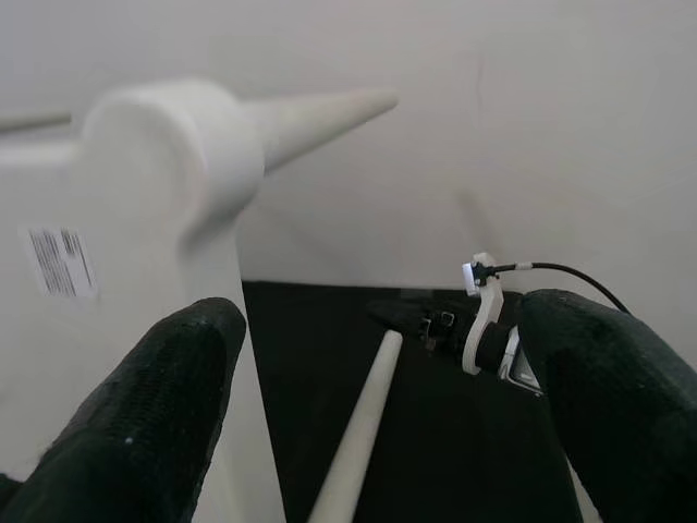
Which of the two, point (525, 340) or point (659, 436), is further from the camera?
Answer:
point (525, 340)
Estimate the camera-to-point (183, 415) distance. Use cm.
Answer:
6.9
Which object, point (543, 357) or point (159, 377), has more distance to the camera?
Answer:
point (543, 357)
